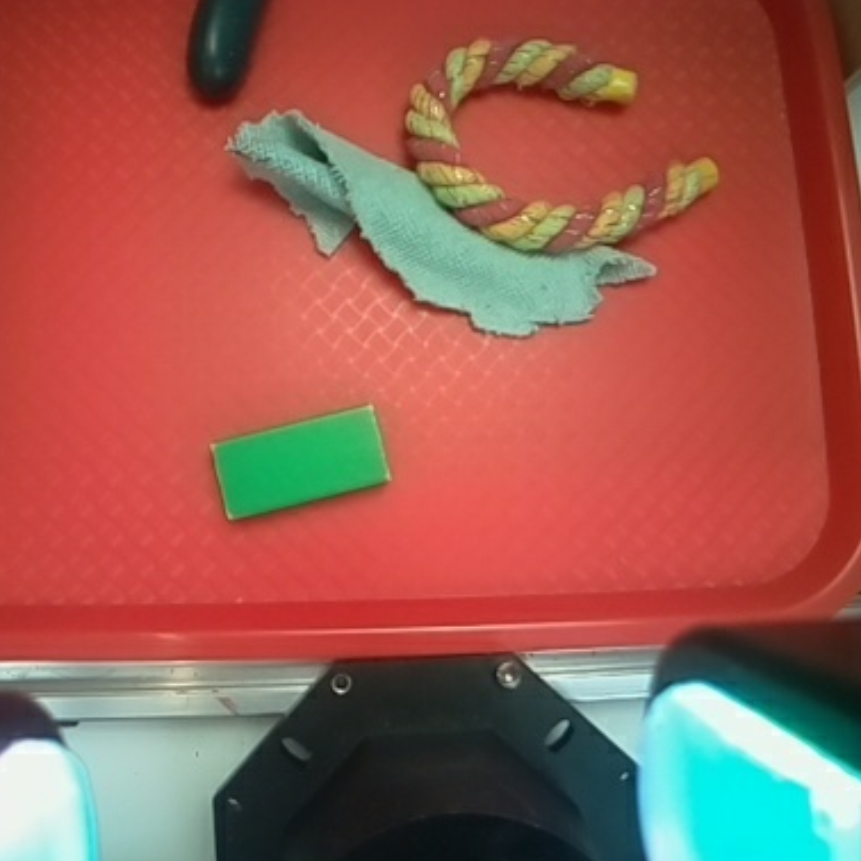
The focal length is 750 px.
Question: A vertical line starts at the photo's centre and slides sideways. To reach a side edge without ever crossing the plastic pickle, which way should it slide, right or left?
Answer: Right

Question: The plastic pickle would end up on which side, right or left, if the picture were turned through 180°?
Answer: Right

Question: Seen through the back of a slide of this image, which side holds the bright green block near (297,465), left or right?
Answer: Right

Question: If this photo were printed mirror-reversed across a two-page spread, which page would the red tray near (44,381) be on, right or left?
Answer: Right

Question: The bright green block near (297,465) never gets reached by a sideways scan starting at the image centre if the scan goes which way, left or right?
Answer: Right

